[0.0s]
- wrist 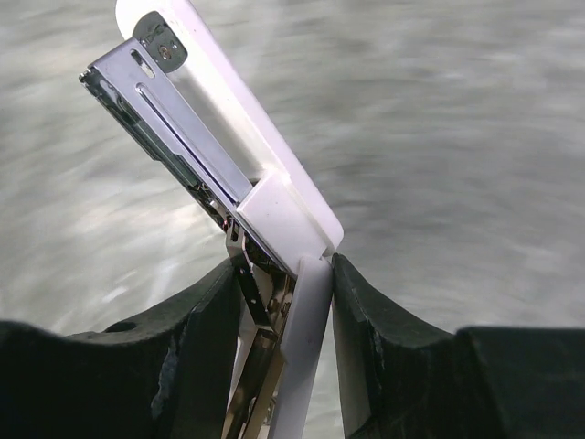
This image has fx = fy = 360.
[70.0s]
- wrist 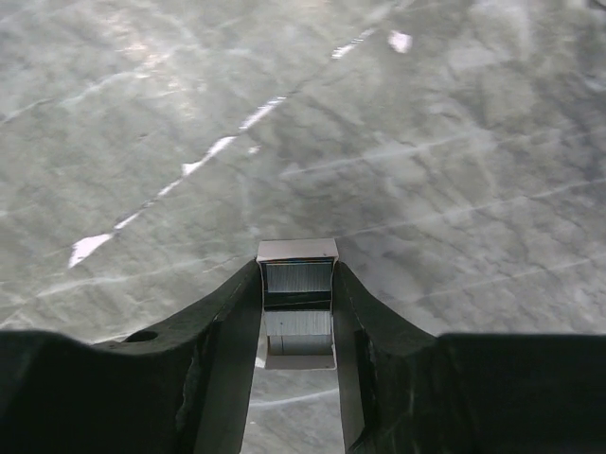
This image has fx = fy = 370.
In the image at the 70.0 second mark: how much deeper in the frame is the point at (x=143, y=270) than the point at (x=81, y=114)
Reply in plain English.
Relative to the point at (x=81, y=114), the point at (x=143, y=270) is further back by 0.023m.
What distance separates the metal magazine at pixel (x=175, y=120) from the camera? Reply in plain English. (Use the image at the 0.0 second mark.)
In camera coordinates, the metal magazine at pixel (x=175, y=120) has a depth of 0.097m.
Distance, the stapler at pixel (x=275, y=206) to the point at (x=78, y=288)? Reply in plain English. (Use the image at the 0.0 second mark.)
The stapler at pixel (x=275, y=206) and the point at (x=78, y=288) are 0.190m apart.
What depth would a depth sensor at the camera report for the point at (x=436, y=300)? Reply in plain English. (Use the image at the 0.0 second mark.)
The point at (x=436, y=300) sits 0.246m from the camera.
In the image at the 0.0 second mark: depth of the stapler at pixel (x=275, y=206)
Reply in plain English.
Relative to the camera, the stapler at pixel (x=275, y=206) sits at a depth of 0.118m.
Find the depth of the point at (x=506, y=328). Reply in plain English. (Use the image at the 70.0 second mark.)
In camera coordinates, the point at (x=506, y=328) has a depth of 0.165m.
